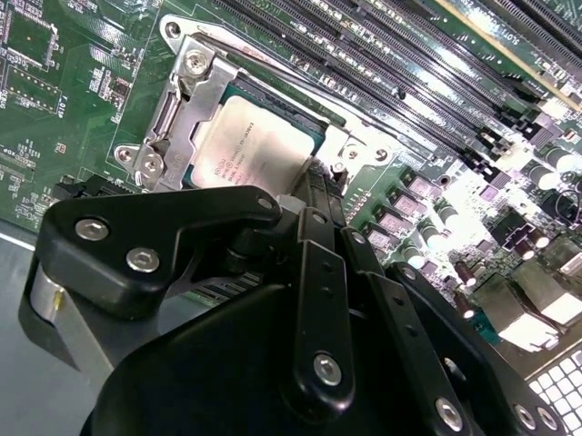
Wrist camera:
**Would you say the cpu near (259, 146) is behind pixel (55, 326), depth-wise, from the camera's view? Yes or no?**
yes

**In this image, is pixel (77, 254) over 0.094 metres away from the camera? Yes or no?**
no

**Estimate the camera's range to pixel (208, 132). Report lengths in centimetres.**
14.2 centimetres

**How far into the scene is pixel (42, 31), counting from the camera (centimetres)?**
13.1 centimetres

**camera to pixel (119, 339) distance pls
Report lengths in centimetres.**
6.6 centimetres

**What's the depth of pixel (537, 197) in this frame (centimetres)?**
16.2 centimetres

